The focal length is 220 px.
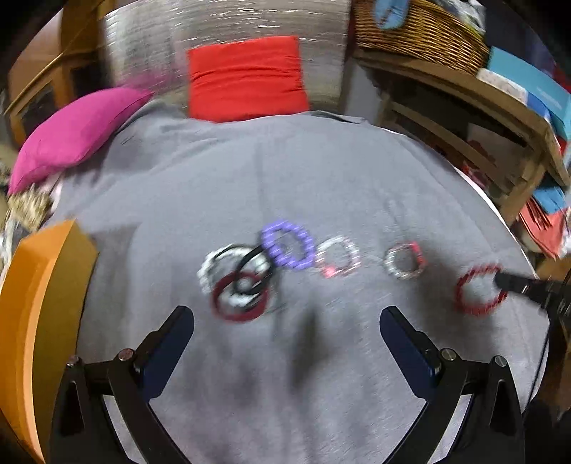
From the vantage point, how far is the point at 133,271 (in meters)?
0.209

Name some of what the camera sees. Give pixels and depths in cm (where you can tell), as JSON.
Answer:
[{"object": "pink cushion", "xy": [78, 131]}, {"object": "grey cloth", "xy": [285, 171], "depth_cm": 32.8}, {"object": "red cushion", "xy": [246, 78], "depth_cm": 56.4}, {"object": "purple beaded bracelet", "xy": [287, 245]}, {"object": "wicker basket", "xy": [421, 32]}, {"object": "orange box", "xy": [32, 314]}]

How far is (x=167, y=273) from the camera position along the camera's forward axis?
0.687 feet

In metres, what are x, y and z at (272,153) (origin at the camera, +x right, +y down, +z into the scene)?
(-0.021, -0.164, 0.368)

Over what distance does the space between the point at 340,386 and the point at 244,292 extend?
11.3 centimetres

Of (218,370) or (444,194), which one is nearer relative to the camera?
(218,370)

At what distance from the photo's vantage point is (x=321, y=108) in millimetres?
816

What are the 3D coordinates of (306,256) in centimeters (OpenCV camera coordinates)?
(2.2, 1.1, 22.0)

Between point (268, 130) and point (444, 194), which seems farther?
point (268, 130)

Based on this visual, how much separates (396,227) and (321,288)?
0.138 metres

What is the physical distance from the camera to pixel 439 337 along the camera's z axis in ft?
0.539

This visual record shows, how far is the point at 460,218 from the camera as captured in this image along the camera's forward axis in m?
0.282

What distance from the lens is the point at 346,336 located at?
17.0 cm

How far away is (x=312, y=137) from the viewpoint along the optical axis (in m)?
0.426

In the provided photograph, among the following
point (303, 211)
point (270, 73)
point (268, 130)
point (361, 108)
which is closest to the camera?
point (303, 211)

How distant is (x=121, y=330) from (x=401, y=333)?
0.777 feet

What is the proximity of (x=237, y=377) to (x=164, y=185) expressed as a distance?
1.015 feet

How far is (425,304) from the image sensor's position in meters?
0.188
